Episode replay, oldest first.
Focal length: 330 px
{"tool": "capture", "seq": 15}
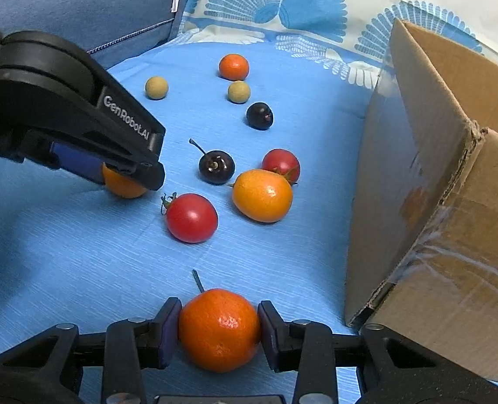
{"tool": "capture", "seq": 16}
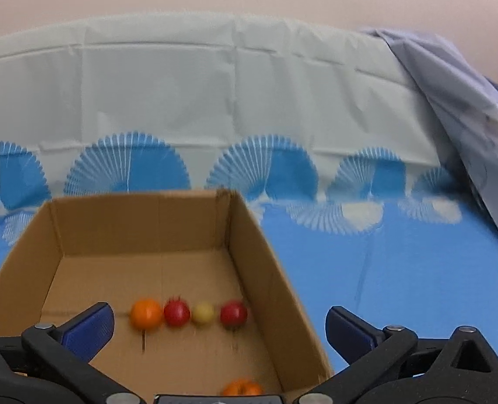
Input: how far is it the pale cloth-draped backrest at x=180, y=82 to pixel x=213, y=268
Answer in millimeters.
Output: Approximately 400 millimeters.
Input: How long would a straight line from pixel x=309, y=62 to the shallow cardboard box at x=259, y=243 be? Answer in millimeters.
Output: Estimated: 531 millimeters.
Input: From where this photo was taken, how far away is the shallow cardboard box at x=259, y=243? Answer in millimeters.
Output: Somewhere near 362 millimeters.
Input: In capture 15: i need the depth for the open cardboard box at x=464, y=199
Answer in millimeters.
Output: Around 104 millimeters.
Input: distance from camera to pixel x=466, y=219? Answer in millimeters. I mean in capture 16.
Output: It's about 754 millimeters away.
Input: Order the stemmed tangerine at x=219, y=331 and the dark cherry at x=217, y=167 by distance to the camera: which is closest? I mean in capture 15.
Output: The stemmed tangerine sits closer.
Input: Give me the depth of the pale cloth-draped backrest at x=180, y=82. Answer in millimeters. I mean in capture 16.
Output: That's 641 millimeters.
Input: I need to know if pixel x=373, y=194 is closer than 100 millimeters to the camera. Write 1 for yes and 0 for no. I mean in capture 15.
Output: 0
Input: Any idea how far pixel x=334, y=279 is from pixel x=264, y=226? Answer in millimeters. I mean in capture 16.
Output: Somewhere around 197 millimeters.
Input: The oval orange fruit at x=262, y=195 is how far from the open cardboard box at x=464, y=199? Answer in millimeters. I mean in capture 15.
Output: Estimated: 134 millimeters.
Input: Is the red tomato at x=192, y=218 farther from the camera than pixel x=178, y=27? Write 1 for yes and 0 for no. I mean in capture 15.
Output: 0
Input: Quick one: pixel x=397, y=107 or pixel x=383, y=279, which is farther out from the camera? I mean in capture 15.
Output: The farther one is pixel x=397, y=107.
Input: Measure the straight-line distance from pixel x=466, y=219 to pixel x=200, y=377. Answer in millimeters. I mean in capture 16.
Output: About 806 millimeters.
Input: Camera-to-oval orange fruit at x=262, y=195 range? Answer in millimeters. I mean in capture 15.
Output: Roughly 217 millimeters from the viewpoint.
